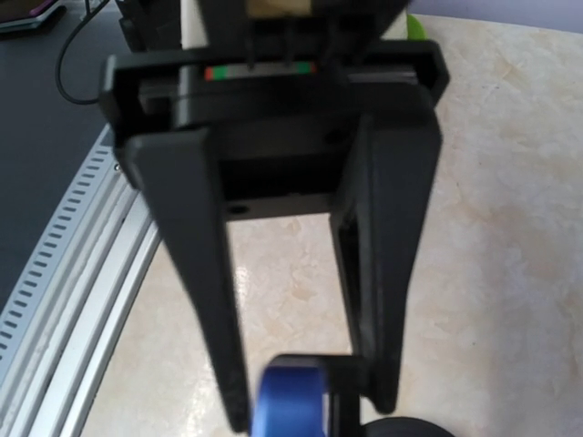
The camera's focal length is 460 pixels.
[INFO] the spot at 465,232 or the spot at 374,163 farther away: the spot at 465,232
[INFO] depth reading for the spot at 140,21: 390mm
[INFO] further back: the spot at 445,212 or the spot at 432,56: the spot at 445,212
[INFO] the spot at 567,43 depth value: 483mm
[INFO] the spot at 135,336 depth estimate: 375mm
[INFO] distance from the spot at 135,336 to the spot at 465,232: 292mm
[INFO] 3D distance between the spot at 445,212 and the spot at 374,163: 302mm
